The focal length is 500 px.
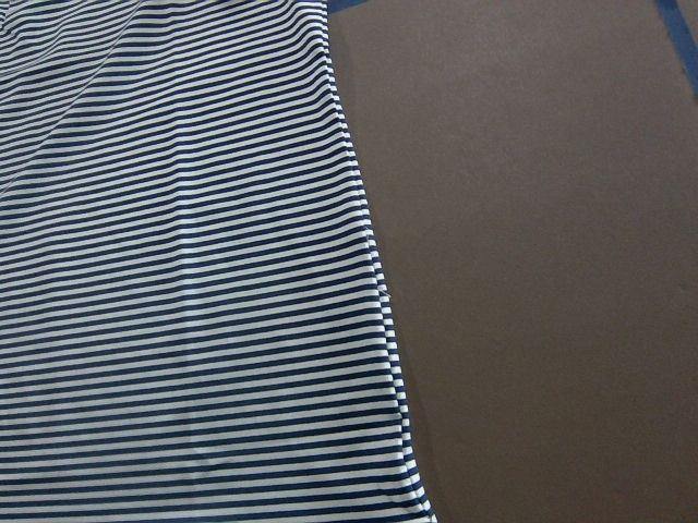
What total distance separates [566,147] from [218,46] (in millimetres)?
231

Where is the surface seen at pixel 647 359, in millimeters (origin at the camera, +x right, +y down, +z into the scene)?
(139, 46, 235)

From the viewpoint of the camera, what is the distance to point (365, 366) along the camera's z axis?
261mm

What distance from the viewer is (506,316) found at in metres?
0.255

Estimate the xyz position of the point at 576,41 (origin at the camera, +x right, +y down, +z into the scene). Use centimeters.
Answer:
(12.6, -12.2, 28.1)

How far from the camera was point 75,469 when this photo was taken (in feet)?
0.930

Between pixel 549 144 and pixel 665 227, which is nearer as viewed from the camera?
pixel 665 227

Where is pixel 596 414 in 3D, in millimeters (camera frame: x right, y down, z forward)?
(115, 72, 235)

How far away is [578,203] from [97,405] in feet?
0.947

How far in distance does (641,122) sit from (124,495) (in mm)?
339

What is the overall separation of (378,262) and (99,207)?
7.39 inches

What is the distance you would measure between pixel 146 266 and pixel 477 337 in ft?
0.648

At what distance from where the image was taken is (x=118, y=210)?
1.054 feet

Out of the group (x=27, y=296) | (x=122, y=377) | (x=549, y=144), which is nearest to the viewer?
(x=549, y=144)

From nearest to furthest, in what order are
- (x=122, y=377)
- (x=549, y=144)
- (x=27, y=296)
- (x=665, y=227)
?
(x=665, y=227), (x=549, y=144), (x=122, y=377), (x=27, y=296)

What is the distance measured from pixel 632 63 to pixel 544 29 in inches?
2.00

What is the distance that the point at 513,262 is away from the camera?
0.856 ft

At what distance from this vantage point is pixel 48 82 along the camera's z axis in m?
0.361

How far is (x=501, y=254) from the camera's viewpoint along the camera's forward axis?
0.863 feet

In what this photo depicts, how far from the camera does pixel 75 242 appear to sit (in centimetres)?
32.3

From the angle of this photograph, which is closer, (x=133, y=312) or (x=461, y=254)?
(x=461, y=254)

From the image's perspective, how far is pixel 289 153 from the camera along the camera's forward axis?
0.305 m
